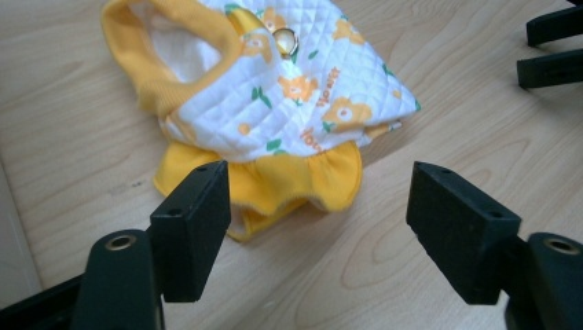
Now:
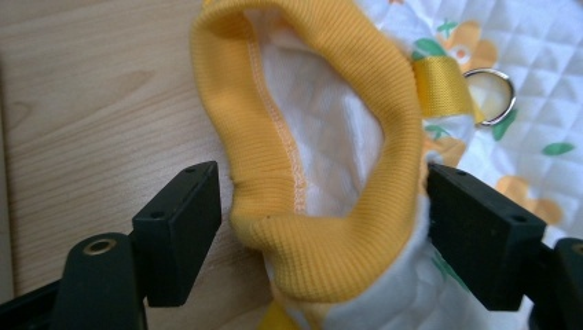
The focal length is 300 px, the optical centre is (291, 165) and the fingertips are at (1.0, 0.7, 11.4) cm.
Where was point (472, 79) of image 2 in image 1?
[277, 36]
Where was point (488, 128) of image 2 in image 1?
[289, 57]
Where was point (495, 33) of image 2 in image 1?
[280, 10]
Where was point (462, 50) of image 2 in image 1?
[270, 22]
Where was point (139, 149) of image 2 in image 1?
[79, 100]
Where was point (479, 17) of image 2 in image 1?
[271, 4]
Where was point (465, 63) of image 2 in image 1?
[272, 29]
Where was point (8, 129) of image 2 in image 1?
out of view
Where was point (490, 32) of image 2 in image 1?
[278, 10]
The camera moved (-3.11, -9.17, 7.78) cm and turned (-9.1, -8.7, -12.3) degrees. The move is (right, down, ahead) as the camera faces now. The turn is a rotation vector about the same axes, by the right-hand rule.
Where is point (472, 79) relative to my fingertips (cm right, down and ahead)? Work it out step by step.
In image 1: (277, 36)
Lens distortion: small
With the camera's turn undone = (277, 36) rotated by (9.1, 8.7, 12.3) degrees = (359, -22)
Shift in x = 359 - 472 = -113 px
Pixels from centre = 359 - 291 = 68 px
Depth = (focal length * move right - pixels from centre * move ahead) / shift = (300 * (-3.11) - 68 * 7.78) / (-113) = (-933 - 529.04) / (-113) = -1462.04 / (-113) = 12.9 cm
Right of the camera: about 7.9 cm
Down from the camera: about -3.8 cm
From the fingertips = (right, down, depth) - fingertips = (7.9, -3.8, 12.9) - (1.0, 0.7, 11.4) = (6.9, -4.5, 1.5) cm
Would the fingertips close on that exact spot? no
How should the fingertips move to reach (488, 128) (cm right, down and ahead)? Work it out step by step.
In image 1: (289, 57)
Lens distortion: small
With the camera's turn undone = (289, 57) rotated by (9.1, 8.7, 12.3) degrees = (367, 5)
Shift in y = 5 - 128 = -123 px
Pixels from centre = 5 - 165 = -160 px
Depth = (focal length * move down - pixels from centre * move ahead) / shift = (300 * (-9.17) - (-160) * 7.78) / (-123) = (-2751 - (-1244.8)) / (-123) = -1506.2 / (-123) = 12.2 cm
Right of the camera = (x - centre x) * depth / focal length = (488 - 291) * 12.2 / 300 = 8.0 cm
Down from the camera = (y - centre y) * depth / focal length = (128 - 165) * 12.2 / 300 = -1.5 cm
From the fingertips = (right, down, depth) - fingertips = (8.0, -1.5, 12.2) - (1.0, 0.7, 11.4) = (7.0, -2.2, 0.8) cm
Would the fingertips close on that exact spot? no
